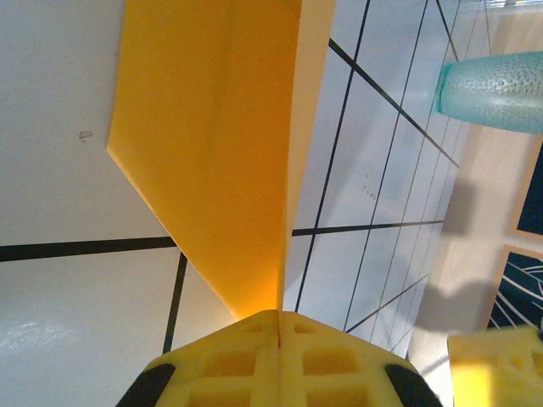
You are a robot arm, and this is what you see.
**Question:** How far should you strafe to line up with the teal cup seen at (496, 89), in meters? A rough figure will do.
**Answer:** 0.21m right

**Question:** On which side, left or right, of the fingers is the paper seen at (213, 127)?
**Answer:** left

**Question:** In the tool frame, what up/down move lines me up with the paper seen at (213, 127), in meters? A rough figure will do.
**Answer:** 0.04m up

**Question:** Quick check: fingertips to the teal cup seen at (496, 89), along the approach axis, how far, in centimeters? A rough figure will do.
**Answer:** 26cm

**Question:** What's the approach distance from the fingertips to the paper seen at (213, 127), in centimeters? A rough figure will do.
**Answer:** 5cm

